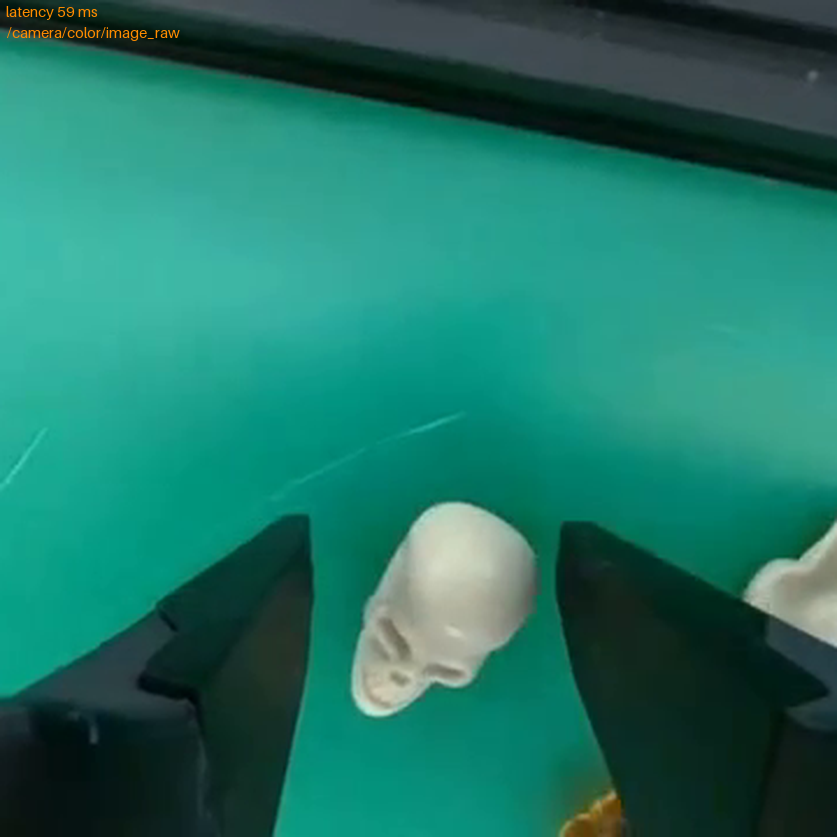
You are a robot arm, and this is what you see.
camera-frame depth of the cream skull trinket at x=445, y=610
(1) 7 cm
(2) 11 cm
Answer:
2
